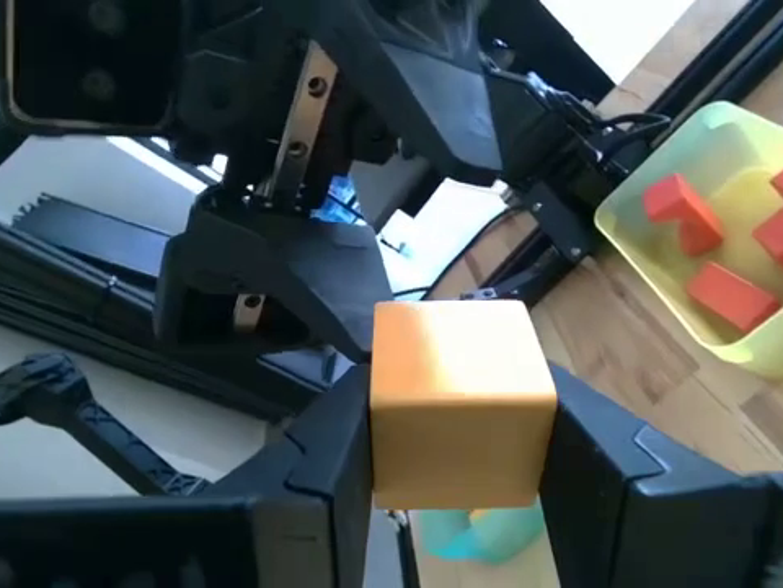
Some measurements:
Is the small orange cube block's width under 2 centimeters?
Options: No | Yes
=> No
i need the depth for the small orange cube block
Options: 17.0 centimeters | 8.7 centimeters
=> 8.7 centimeters
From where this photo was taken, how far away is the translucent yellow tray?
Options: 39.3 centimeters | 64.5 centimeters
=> 39.3 centimeters
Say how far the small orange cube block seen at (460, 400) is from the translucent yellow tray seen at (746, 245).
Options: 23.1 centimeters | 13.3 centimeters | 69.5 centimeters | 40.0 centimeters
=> 40.0 centimeters
